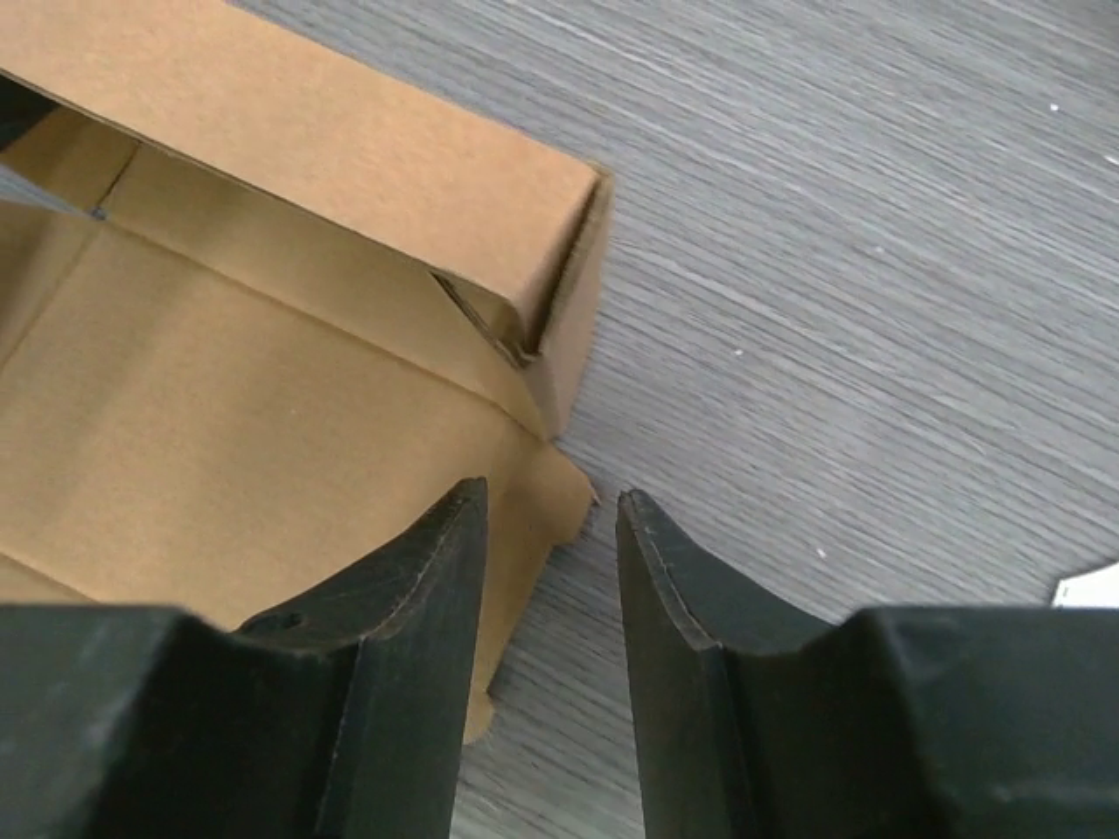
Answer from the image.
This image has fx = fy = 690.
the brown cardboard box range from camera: 17 cm
